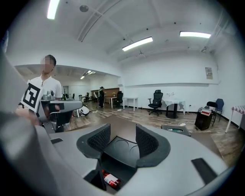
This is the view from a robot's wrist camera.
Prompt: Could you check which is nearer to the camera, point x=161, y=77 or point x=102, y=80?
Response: point x=161, y=77

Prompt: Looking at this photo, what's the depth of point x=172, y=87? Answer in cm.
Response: 246

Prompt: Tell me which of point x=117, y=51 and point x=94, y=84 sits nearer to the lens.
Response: point x=117, y=51

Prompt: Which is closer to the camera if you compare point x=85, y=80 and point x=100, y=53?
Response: point x=100, y=53

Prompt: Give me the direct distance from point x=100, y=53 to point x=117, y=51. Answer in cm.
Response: 91

